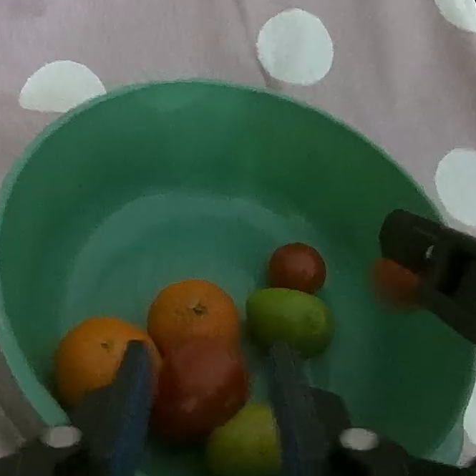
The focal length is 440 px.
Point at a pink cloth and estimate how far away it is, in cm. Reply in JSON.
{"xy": [1, 13], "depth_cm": 26.6}
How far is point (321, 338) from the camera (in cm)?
20.6
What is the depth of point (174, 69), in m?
0.339
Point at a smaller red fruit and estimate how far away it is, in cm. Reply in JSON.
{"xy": [297, 267], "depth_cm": 22.8}
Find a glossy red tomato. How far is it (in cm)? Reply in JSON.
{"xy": [201, 384], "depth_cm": 16.5}
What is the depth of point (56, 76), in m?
0.307
